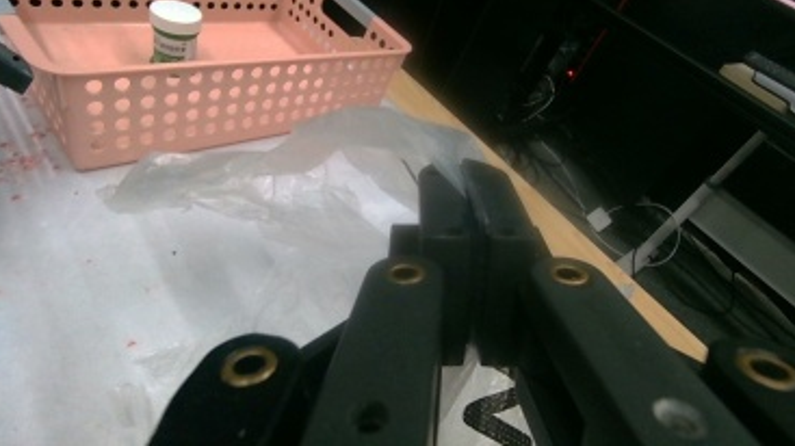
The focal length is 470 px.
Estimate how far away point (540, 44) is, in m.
1.773
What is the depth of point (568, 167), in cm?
200.5
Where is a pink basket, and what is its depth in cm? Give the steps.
Position in the image: (180, 89)
Edges: (14, 48), (410, 48)
Apparent span = 410 - 14 = 396 px
True span: about 28.8 cm
Distance = focal length * true span / apparent span = 470 * 28.8 / 396 = 34.2 cm
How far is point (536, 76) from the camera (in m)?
1.862
